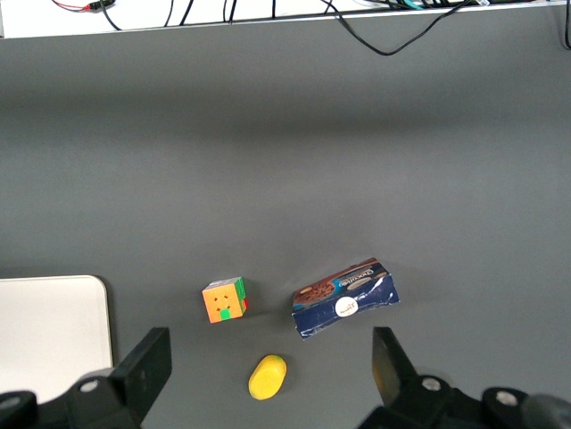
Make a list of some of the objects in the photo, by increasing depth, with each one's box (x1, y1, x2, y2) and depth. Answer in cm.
- blue cookie box: [292, 258, 400, 339]; 51.7 cm
- colorful puzzle cube: [203, 277, 247, 324]; 56.3 cm

